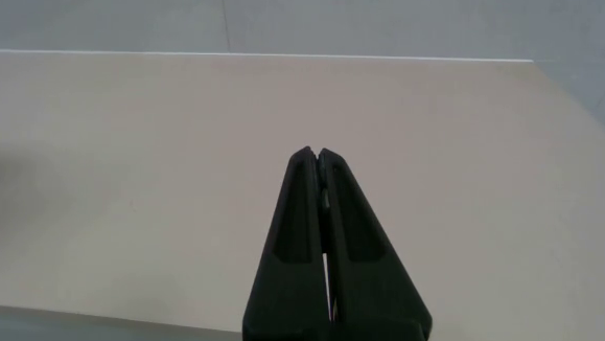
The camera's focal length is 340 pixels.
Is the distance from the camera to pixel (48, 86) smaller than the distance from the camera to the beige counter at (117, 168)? nope
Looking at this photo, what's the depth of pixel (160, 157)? ~0.439 m
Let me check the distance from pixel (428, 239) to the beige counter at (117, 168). ~0.377 m
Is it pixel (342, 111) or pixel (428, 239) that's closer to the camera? pixel (428, 239)
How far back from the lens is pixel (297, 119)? ~0.494 m
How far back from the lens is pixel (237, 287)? ~0.318 m
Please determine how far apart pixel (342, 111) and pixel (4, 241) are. ~0.436 m
